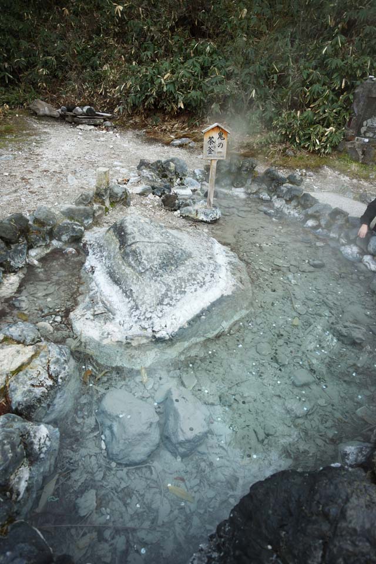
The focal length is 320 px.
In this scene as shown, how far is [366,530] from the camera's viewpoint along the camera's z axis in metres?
1.57

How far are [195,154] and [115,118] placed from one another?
4.00m

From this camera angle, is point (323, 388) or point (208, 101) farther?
point (208, 101)

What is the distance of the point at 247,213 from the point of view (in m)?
6.37

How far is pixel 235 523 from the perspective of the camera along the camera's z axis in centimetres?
195

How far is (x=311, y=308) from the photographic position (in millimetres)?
4195

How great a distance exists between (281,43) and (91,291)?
9.88 meters

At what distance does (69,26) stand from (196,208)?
39.2 ft

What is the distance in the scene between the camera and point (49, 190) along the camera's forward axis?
6035mm

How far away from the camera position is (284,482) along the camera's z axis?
1.93 m

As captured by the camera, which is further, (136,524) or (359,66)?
(359,66)

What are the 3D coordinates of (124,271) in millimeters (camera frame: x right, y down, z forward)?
(-785, -128, 3932)

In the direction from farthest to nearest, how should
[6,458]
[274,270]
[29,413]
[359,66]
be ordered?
1. [359,66]
2. [274,270]
3. [29,413]
4. [6,458]

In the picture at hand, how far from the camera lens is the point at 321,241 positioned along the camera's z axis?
18.4 ft

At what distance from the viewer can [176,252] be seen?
4137 millimetres

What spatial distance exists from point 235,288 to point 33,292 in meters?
2.62

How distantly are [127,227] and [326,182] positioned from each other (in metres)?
5.60

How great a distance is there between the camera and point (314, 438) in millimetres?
2818

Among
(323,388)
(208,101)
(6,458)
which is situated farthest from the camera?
(208,101)

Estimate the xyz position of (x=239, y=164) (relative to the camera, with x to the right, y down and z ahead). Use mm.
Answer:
(1165, -2655, 7164)

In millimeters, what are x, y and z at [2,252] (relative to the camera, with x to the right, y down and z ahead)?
(-2453, -384, 4172)

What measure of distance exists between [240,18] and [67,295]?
1162cm

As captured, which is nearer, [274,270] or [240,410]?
[240,410]
